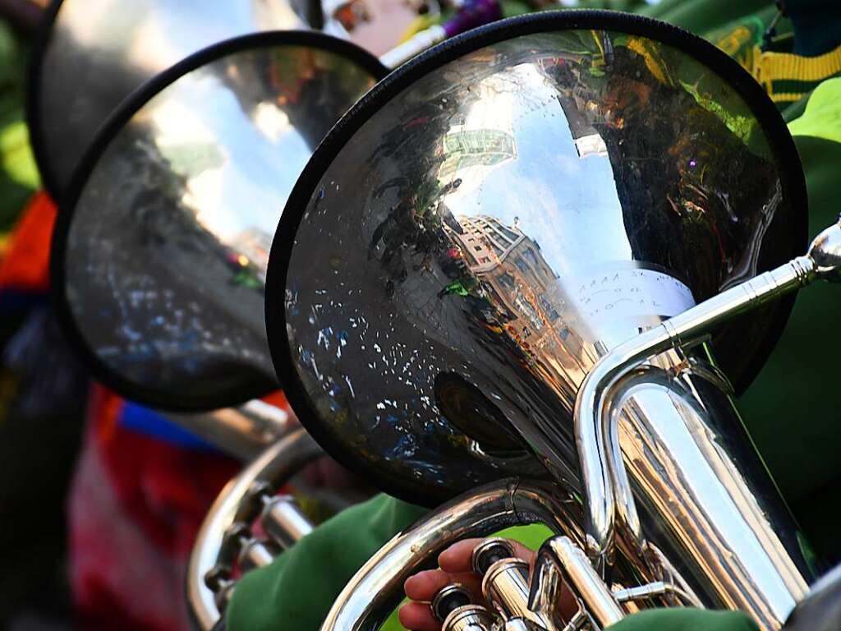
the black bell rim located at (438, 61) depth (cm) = 99.6
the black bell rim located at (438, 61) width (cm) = 27.5
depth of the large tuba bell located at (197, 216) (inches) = 54.1
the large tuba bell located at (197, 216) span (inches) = 10.8
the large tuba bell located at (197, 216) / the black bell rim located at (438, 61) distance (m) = 0.417
